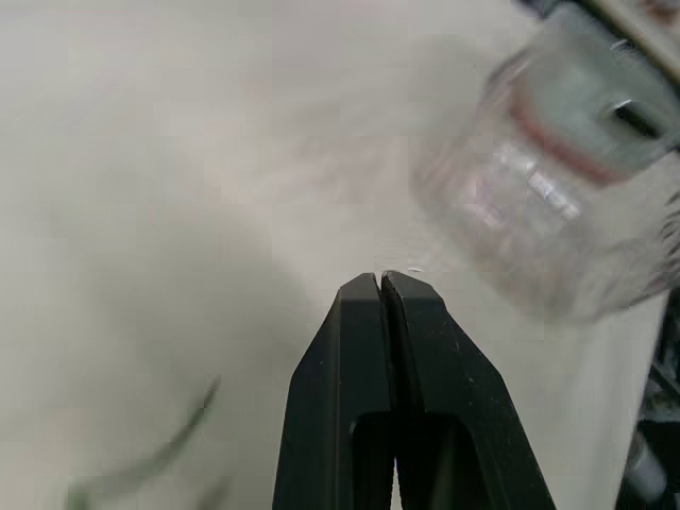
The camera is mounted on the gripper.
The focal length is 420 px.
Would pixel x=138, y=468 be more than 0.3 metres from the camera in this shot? no
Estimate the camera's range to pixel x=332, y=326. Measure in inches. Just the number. 2.8
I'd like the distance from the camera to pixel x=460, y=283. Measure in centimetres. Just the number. 23.7
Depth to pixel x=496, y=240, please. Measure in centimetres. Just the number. 27.5
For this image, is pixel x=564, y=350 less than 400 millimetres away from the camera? yes
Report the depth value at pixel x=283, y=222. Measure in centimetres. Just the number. 19.9
